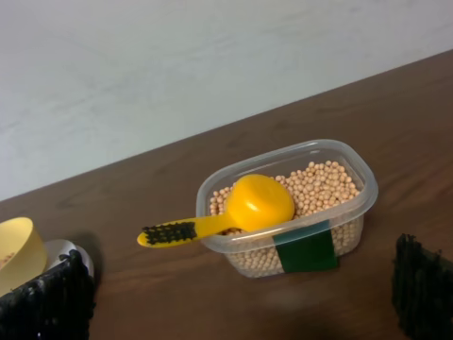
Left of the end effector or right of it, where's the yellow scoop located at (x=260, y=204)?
right

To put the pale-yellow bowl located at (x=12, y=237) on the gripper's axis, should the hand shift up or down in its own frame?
down

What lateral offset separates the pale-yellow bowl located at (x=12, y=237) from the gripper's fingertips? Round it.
left: 0.27m

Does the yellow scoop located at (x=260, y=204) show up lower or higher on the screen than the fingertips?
higher

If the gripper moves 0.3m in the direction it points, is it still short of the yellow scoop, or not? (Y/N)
N

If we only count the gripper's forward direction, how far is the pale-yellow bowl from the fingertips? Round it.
0.23m

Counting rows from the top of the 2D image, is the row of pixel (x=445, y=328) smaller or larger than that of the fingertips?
larger

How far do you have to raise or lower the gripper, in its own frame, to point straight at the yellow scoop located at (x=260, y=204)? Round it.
down: 0.07m

